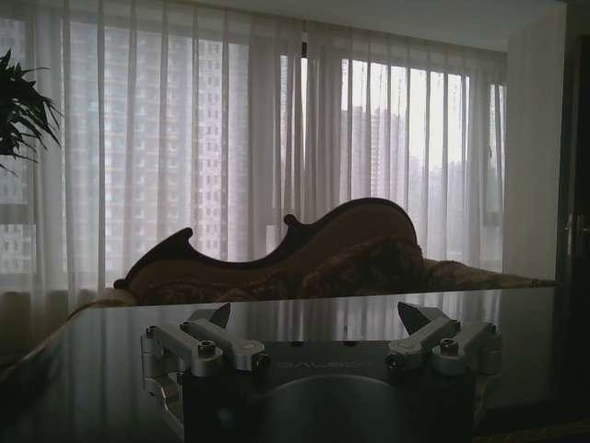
The picture puts the point at (148, 228) at a depth of 2.37 meters.
Measured from the camera, the point at (565, 15) sits behind the point at (462, 306) by 1.39 meters.
When the point at (289, 276) and the point at (116, 273) are compared by camera distance, the farther is the point at (116, 273).
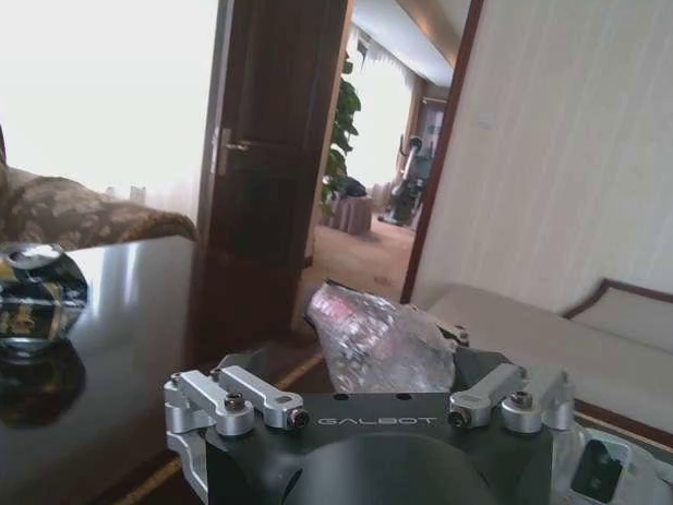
The picture puts the point at (115, 176) at a depth of 2.81 meters.
When the point at (62, 159) and the point at (80, 336) are compared by camera distance, the farther is the point at (62, 159).
